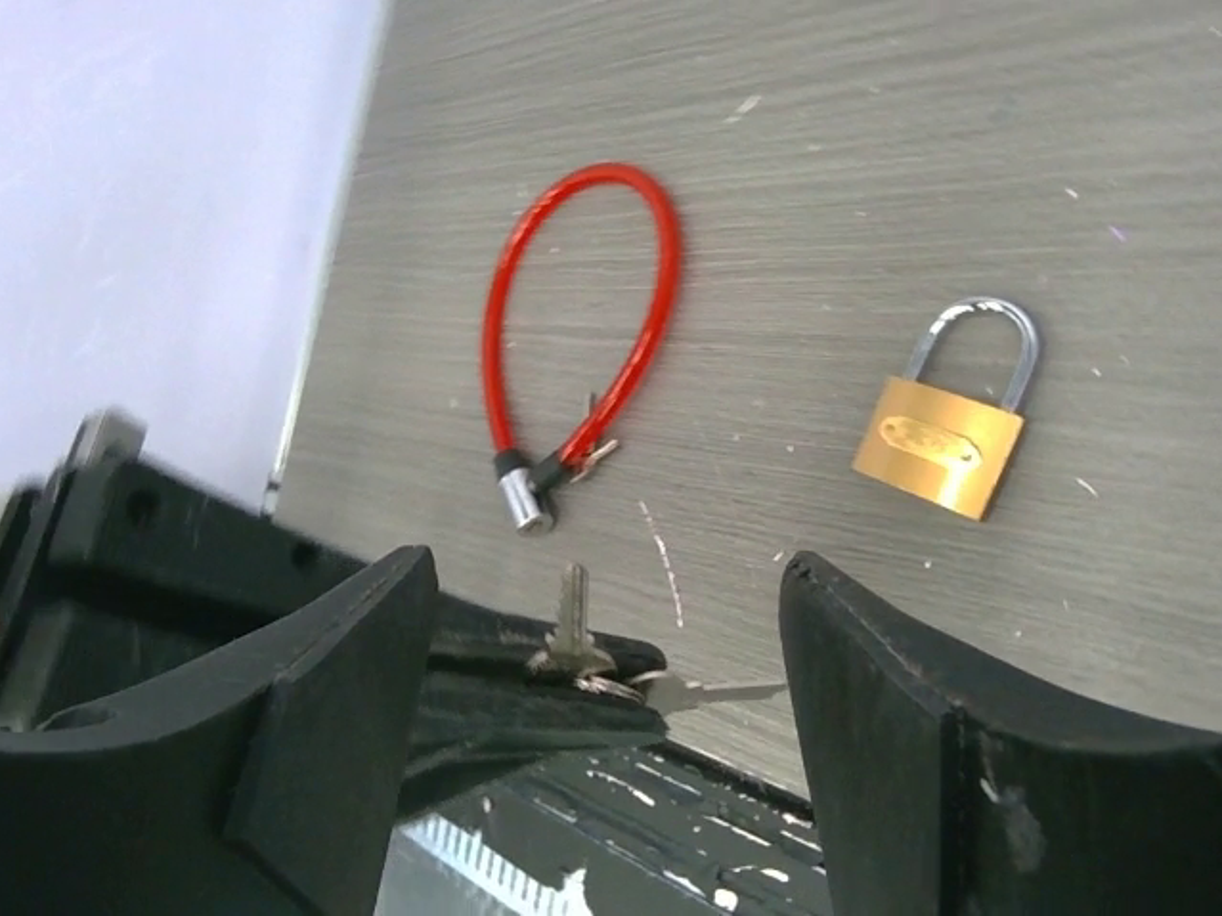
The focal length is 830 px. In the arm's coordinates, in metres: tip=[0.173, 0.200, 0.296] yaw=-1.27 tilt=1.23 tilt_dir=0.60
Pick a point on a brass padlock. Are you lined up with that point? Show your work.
Brass padlock: pixel (939, 438)
Going straight down, the gripper lands at: (1010, 629)
Error right in the picture ≈ -0.017 m
Error up in the picture ≈ 0.087 m
Picture right, in the arm's axes = (cos(yaw), sin(yaw)) = (cos(-1.27), sin(-1.27)) = (0.296, -0.955)
Picture up, in the arm's axes = (-sin(yaw), cos(yaw)) = (0.955, 0.296)
Move = error right × picture right + error up × picture up = -0.017 × (0.296, -0.955) + 0.087 × (0.955, 0.296) = (0.078, 0.042) m
New position = tip + move = (0.173, 0.200) + (0.078, 0.042) = (0.251, 0.242) m
Distance to move = √(0.078² + 0.042²) = 0.089 m
Lined up (within 0.02 m)? 0.089 ≥ 0.02, so no
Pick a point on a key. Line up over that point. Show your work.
Key: pixel (676, 695)
Going straight down, the gripper lands at: (1010, 629)
Error right in the picture ≈ -0.013 m
Error up in the picture ≈ -0.023 m
Picture right, in the arm's axes = (cos(yaw), sin(yaw)) = (cos(-1.27), sin(-1.27)) = (0.296, -0.955)
Picture up, in the arm's axes = (-sin(yaw), cos(yaw)) = (0.955, 0.296)
Move = error right × picture right + error up × picture up = -0.013 × (0.296, -0.955) + (-0.023) × (0.955, 0.296) = (-0.026, 0.006) m
New position = tip + move = (0.173, 0.200) + (-0.026, 0.006) = (0.147, 0.206) m
Distance to move = √((-0.026)² + 0.006²) = 0.027 m
Lined up already (within 0.02 m)? 0.027 ≥ 0.02, so no
